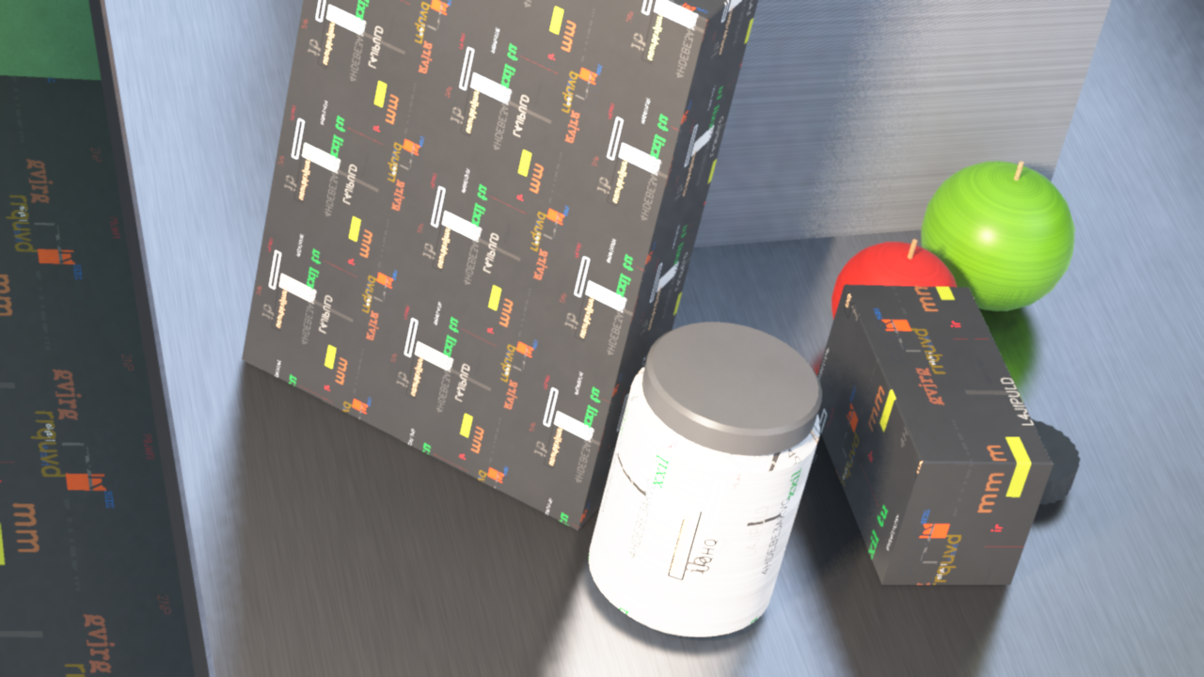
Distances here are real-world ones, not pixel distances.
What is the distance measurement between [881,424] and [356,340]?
0.806 feet

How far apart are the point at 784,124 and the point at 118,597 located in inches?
45.68

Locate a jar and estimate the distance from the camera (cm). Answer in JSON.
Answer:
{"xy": [706, 479], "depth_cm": 152.1}

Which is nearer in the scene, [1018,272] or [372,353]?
[372,353]

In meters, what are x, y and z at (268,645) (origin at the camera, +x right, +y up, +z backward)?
(-0.143, -0.132, -1.525)

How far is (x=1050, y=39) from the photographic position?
1.825 m

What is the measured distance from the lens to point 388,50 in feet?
5.077

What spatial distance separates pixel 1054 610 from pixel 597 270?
28.1 cm

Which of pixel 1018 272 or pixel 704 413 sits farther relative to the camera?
pixel 1018 272

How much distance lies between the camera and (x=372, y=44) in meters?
1.550

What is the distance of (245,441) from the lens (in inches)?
64.19

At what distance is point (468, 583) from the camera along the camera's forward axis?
5.192 ft

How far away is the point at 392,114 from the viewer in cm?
156.3

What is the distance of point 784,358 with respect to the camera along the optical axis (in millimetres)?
1556

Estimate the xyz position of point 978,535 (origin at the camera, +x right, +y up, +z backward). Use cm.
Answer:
(17.3, -9.0, -163.0)

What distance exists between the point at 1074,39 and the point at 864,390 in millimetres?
274

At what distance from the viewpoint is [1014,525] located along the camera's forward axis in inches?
64.22

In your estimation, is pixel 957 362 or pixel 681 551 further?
pixel 957 362
